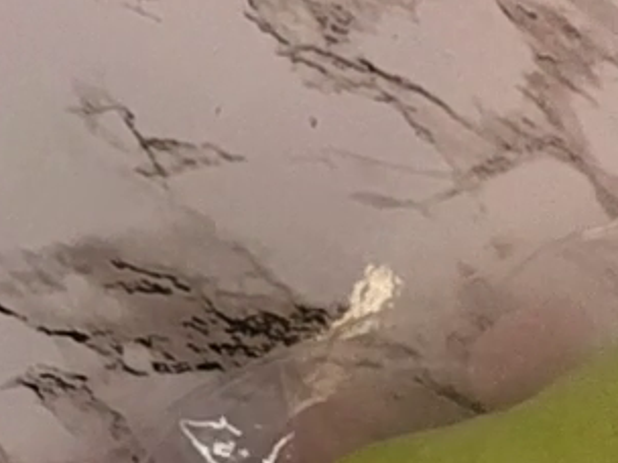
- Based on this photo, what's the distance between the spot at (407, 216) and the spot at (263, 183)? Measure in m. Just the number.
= 0.029
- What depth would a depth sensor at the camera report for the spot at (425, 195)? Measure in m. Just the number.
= 0.139
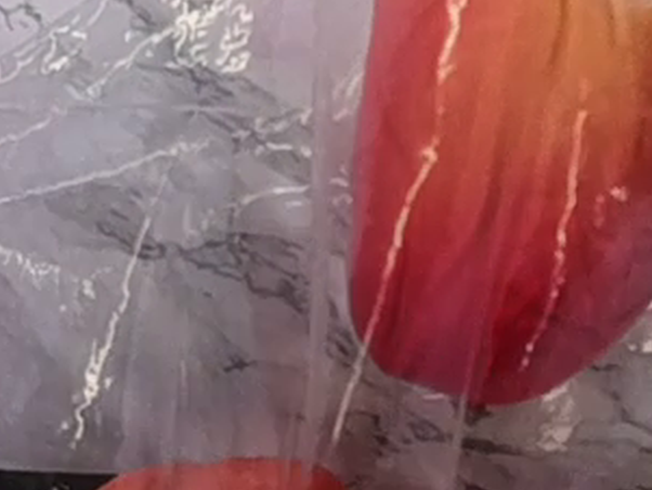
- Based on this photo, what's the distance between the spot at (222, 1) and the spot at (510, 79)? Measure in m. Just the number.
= 0.087
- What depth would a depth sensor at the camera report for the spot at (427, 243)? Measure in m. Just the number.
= 0.105
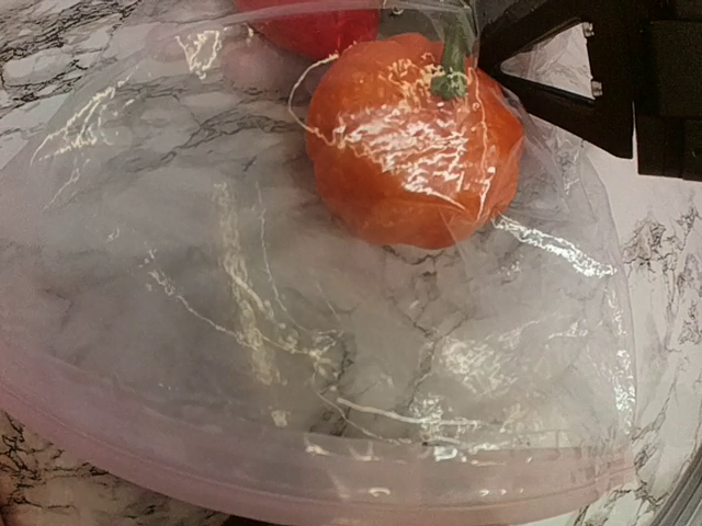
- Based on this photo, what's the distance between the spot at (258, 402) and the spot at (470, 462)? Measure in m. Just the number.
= 0.090
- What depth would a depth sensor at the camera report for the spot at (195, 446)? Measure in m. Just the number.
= 0.105
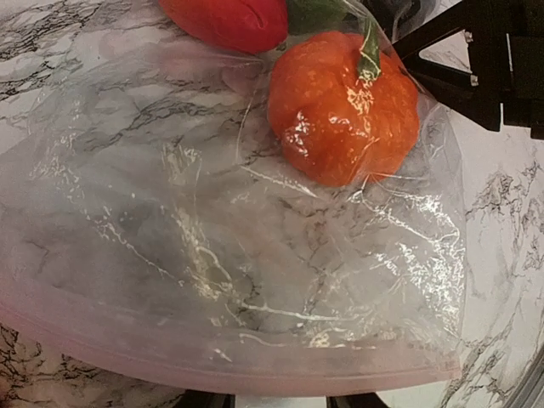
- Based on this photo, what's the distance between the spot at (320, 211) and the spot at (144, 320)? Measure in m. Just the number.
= 0.102
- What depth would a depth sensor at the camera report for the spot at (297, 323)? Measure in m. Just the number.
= 0.133
